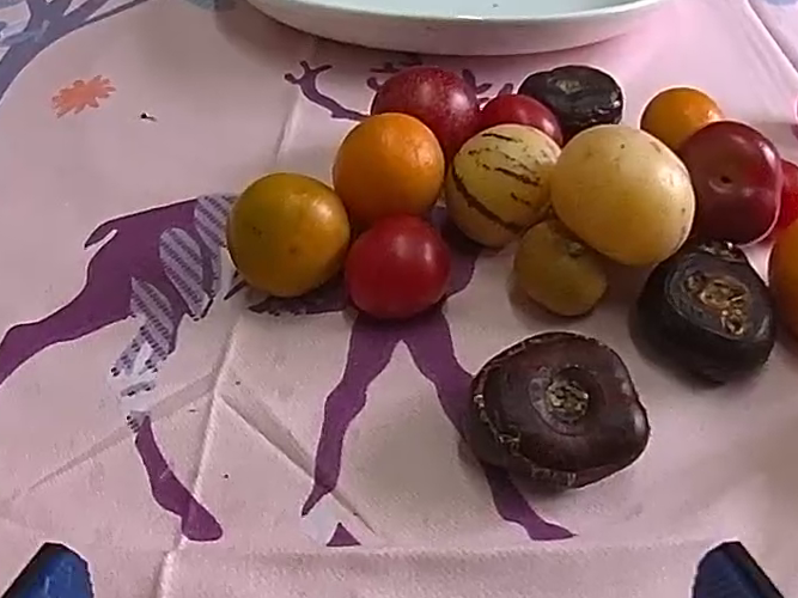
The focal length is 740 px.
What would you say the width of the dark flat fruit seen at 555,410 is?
~4.4 cm
